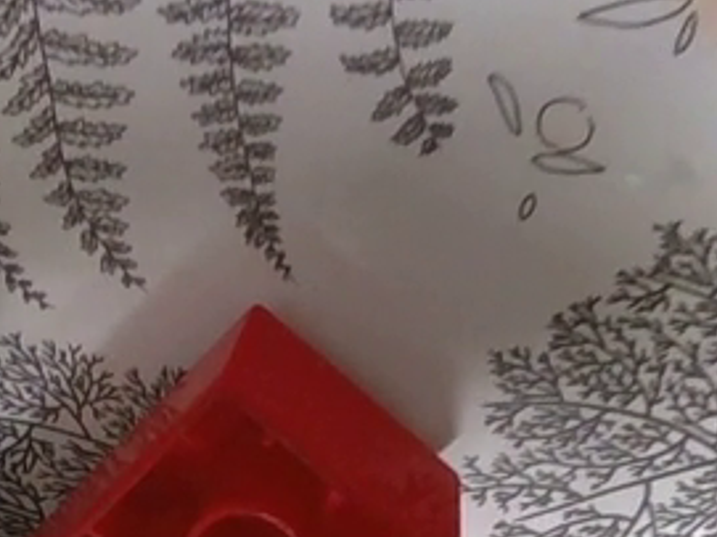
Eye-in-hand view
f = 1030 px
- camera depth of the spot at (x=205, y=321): 12 cm
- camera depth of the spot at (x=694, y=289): 12 cm
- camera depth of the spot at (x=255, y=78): 11 cm
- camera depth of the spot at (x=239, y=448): 11 cm
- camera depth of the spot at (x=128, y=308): 12 cm
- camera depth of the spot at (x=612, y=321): 12 cm
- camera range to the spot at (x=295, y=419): 10 cm
